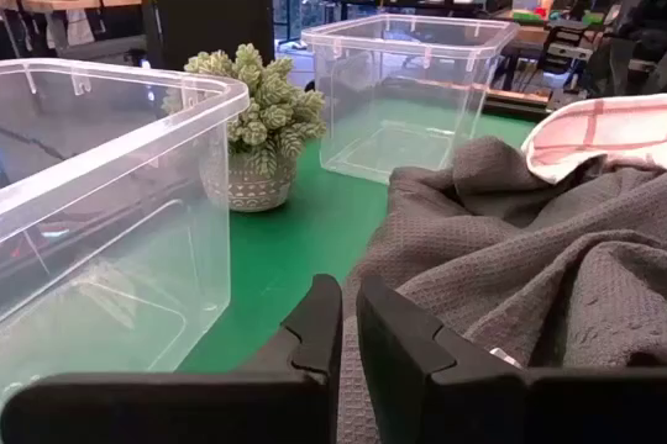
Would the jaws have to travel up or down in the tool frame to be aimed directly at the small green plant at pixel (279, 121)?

Up.

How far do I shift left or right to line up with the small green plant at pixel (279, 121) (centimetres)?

Left 3.6 cm.

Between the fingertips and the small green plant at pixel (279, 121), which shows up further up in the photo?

The small green plant at pixel (279, 121).

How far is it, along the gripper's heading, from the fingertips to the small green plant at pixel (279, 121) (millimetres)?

Approximately 231 mm.

